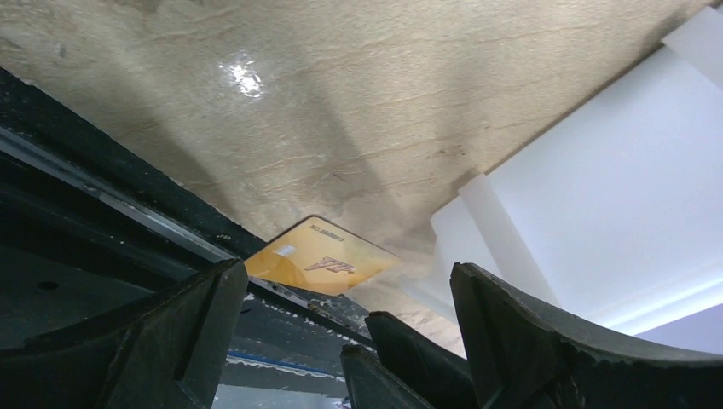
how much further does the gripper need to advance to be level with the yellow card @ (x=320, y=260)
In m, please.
0.030 metres.

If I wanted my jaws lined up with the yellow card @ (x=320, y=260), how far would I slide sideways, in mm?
18 millimetres left.

